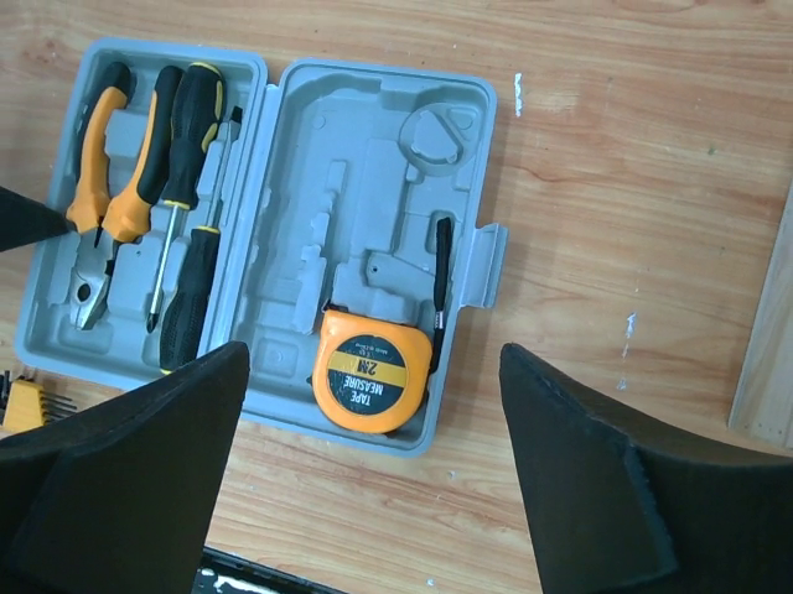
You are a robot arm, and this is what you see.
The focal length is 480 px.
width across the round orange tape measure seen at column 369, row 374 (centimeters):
5.8
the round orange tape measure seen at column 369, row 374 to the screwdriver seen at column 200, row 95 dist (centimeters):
18.6
